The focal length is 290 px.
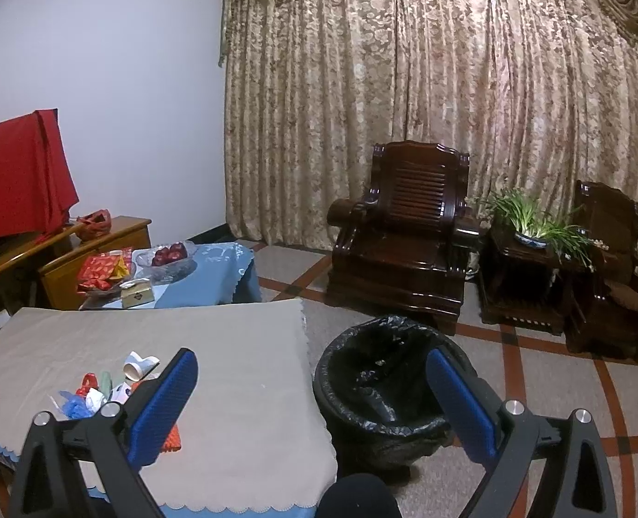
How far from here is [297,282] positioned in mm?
2023

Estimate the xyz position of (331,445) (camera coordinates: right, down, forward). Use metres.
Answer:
(0.024, 0.327, 0.421)

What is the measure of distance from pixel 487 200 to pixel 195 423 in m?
2.07

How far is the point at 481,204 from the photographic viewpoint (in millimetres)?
1767

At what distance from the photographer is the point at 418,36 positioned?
1552 millimetres

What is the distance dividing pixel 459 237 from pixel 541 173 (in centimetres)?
109.4

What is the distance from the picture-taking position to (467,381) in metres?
0.08

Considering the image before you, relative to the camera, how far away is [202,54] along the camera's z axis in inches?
79.44

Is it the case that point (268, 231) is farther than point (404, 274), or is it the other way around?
point (268, 231)

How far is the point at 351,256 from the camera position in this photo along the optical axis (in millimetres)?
1571

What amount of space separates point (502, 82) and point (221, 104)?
8.315ft

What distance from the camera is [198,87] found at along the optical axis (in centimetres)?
213.0

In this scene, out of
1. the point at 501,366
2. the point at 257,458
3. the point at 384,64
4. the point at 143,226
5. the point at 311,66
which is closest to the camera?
the point at 257,458

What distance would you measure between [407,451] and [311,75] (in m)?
2.55

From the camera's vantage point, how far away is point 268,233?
2741mm

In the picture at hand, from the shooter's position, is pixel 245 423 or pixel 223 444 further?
pixel 245 423

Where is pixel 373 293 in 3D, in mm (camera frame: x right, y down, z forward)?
(300, 190, 1553)

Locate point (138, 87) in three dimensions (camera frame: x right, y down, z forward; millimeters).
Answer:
(-1393, -1364, 1582)

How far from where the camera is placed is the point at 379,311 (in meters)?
1.66

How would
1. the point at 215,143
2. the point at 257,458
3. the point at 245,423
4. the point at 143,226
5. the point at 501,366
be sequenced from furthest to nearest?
the point at 215,143
the point at 143,226
the point at 501,366
the point at 245,423
the point at 257,458

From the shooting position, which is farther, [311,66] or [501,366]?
[311,66]

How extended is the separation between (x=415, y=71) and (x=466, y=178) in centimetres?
89.4

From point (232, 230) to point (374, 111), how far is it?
1.88m
